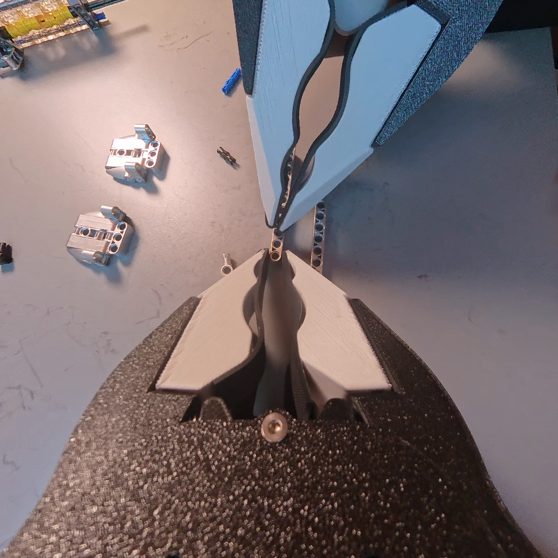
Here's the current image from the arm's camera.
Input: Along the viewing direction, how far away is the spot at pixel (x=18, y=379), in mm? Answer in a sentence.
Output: The spot at pixel (x=18, y=379) has a depth from the camera of 145 mm.
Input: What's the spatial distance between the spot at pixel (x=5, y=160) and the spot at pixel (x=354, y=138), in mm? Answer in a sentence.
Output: In the real scene, the spot at pixel (x=5, y=160) and the spot at pixel (x=354, y=138) are separated by 265 mm, point to point.
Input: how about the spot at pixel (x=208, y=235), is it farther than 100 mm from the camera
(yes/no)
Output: Yes.
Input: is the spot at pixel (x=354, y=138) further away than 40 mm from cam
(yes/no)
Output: Yes.
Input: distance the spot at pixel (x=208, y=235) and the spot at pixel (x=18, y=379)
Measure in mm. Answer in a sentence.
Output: As the crow flies, the spot at pixel (x=208, y=235) to the spot at pixel (x=18, y=379) is 146 mm.
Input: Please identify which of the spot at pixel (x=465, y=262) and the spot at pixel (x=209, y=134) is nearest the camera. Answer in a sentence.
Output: Between the spot at pixel (x=465, y=262) and the spot at pixel (x=209, y=134), the one that comes first in depth is the spot at pixel (x=465, y=262).
